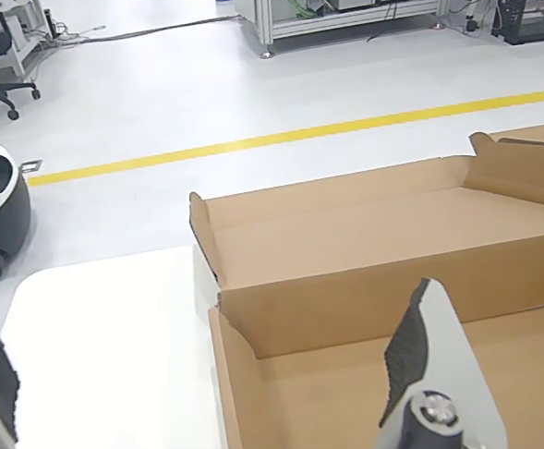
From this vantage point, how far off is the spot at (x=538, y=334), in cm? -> 36.6 centimetres
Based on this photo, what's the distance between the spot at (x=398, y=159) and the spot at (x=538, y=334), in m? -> 1.579 metres
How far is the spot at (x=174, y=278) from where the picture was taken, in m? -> 0.448 metres
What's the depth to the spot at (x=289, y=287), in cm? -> 33.7 centimetres
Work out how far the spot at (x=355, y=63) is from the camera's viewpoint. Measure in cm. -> 267.8 centimetres
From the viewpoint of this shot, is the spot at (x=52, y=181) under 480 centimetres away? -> Yes
